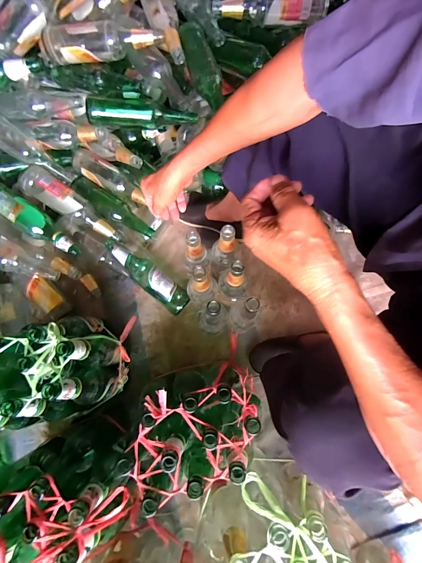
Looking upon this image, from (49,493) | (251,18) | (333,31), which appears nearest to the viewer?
(333,31)

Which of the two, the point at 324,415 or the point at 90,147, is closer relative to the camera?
the point at 324,415

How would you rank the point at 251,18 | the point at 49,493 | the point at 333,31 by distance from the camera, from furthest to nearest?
the point at 251,18, the point at 49,493, the point at 333,31

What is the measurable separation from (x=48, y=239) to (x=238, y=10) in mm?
698

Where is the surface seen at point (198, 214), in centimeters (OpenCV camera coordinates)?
(-3.5, -18.8, 74.8)

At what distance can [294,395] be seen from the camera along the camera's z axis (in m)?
0.32

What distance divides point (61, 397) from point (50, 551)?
8.17 inches

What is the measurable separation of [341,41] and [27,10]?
703mm

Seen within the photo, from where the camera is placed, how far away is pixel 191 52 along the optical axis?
24.84 inches

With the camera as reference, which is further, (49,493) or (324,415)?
(49,493)

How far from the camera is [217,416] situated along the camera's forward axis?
20.78 inches

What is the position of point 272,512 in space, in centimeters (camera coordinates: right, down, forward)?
(9.1, 34.2, 42.2)

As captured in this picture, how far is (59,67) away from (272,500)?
3.299 ft

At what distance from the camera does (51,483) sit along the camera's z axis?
17.10 inches

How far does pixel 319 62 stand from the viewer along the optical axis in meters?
0.25

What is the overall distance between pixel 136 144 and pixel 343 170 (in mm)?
602

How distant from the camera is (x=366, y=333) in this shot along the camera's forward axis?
225 millimetres

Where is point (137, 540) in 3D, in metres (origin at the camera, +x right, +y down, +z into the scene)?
(-0.152, 0.529, 0.584)

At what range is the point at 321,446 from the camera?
0.26 metres

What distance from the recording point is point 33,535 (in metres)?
0.42

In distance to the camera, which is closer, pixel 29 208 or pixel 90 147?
pixel 29 208

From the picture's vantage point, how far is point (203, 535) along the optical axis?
54.7 cm

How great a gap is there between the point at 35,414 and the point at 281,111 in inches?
24.33
